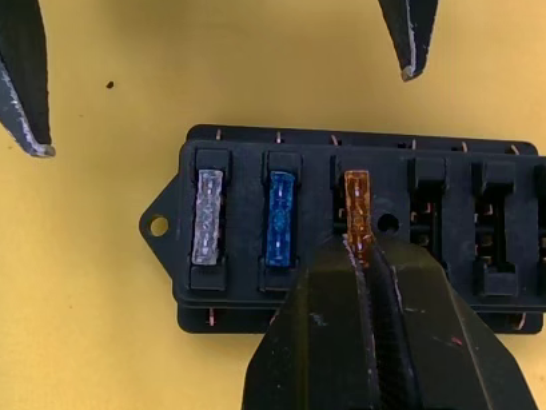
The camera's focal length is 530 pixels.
The camera is separated from the black fuse box at x=493, y=239 by 11.7 cm.
The depth at the blue fuse at x=281, y=217 is 11.1 cm.
The distance from the camera to the grey fuse at x=207, y=217 is 11.0 cm.
From where the picture was taken, pixel x=470, y=72 is about 14.5 cm away.
A straight line from the blue fuse at x=281, y=217 to pixel x=423, y=370 would be 5.5 cm long.
